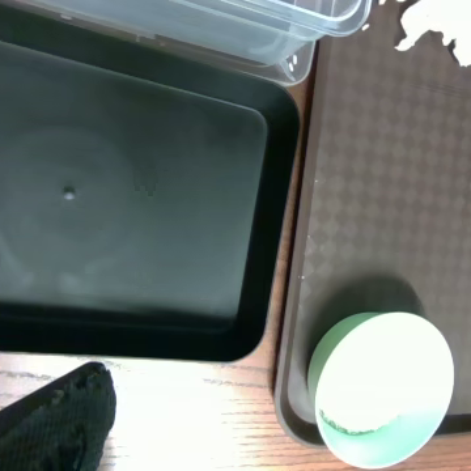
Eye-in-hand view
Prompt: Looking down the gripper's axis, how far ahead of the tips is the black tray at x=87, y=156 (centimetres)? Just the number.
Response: 19.7

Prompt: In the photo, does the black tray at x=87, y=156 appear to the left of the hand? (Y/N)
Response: Y.

